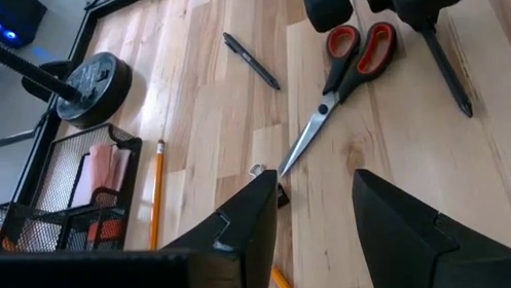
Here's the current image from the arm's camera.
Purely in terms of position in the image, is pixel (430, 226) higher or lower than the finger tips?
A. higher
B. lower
B
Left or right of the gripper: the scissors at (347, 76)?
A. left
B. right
B
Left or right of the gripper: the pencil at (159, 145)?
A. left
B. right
A
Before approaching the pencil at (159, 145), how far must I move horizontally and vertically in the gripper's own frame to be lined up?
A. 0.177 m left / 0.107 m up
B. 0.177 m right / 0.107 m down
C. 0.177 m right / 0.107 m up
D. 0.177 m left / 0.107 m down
D
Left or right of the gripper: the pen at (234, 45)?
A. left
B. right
A
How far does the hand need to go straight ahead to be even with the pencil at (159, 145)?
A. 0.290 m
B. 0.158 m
A
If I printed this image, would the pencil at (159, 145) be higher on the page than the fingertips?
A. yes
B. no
A
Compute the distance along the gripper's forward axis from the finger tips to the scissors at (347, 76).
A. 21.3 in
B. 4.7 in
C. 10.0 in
C
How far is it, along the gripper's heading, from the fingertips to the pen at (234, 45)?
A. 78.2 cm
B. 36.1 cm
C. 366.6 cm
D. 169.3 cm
B
